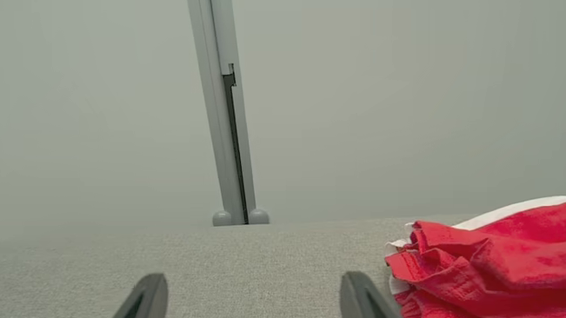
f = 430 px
* **closer to camera (pixel (287, 298) vs pixel (200, 121)):** pixel (287, 298)
* **pixel (538, 30) camera distance (m):** 0.720
* **greater camera distance (pixel (309, 284), pixel (551, 119)):** pixel (551, 119)
* **pixel (560, 261) depth estimate (m):** 0.211
* **pixel (323, 60) depth value (m):** 0.745
